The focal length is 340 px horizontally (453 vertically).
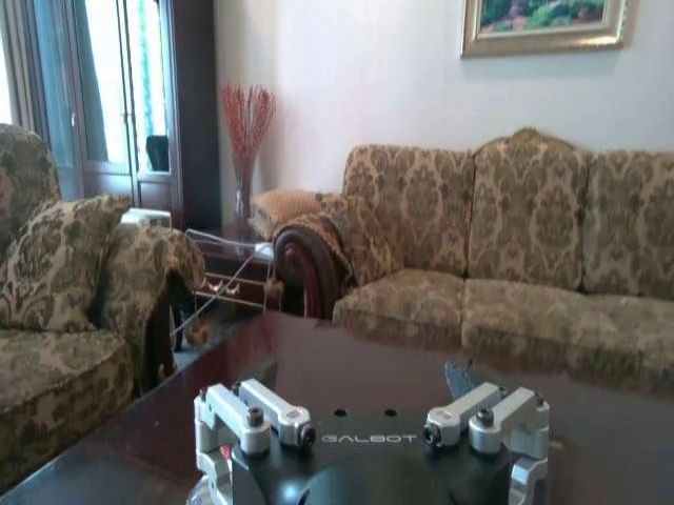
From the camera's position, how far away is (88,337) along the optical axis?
1.060 m

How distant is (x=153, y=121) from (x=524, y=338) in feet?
8.347

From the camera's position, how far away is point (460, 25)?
2.009 metres

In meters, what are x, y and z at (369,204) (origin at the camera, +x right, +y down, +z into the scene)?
(0.173, -0.236, 2.008)

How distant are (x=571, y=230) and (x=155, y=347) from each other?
6.172ft

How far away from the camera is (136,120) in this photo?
2508mm

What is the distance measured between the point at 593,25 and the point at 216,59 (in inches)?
96.75

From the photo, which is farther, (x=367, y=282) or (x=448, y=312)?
(x=367, y=282)

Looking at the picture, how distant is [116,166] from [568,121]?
308.7 centimetres

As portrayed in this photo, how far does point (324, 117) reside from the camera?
7.857ft

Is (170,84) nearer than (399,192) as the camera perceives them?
No

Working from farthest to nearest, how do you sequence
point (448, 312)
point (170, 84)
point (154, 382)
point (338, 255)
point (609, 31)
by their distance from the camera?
1. point (170, 84)
2. point (609, 31)
3. point (338, 255)
4. point (448, 312)
5. point (154, 382)

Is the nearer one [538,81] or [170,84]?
[538,81]

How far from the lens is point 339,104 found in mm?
2347

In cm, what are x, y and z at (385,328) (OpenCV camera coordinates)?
(18.6, 21.1, 137.5)

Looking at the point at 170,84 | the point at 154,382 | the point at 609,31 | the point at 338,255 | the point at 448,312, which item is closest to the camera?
the point at 154,382

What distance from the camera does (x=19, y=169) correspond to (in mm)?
1316

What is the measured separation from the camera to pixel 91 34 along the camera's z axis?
2586mm

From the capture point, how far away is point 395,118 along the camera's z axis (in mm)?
2229

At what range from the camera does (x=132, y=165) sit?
255.6 cm

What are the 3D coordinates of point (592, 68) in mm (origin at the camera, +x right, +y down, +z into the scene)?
(1369, -770, 1837)

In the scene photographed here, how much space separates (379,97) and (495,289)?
1.214 metres

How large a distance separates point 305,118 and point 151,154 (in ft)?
3.789
